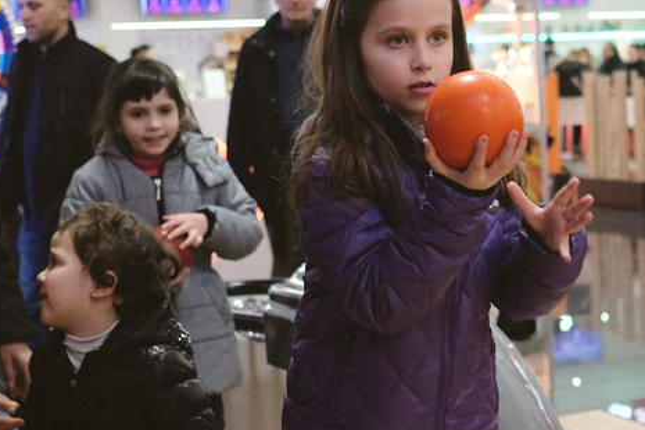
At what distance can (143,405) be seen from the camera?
173 centimetres

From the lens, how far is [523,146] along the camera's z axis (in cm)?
135

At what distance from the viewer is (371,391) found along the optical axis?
149cm

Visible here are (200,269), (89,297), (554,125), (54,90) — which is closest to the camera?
(89,297)

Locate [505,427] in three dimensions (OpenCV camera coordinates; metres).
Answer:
(0.38, 0.44, 2.25)

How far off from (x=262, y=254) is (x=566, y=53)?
10.6 metres

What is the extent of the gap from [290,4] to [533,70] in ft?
15.8

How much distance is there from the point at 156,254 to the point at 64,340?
217 mm

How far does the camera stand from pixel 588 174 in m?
11.3

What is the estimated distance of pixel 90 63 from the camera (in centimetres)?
427

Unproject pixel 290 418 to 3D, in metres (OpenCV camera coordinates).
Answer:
(-0.05, 0.30, 1.57)

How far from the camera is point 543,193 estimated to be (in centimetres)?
846

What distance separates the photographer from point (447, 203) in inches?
52.0

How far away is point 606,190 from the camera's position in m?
10.8

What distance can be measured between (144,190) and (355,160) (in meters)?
1.41

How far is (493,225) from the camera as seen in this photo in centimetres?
163

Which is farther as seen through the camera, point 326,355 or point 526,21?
point 526,21

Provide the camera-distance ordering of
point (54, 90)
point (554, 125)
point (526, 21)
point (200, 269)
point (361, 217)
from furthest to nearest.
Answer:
1. point (554, 125)
2. point (526, 21)
3. point (54, 90)
4. point (200, 269)
5. point (361, 217)

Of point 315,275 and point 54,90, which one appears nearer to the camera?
point 315,275

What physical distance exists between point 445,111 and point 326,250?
0.28 meters

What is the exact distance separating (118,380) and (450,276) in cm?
64

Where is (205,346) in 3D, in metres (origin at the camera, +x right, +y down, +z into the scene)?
(-0.30, 0.34, 2.73)

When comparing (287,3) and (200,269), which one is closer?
(200,269)
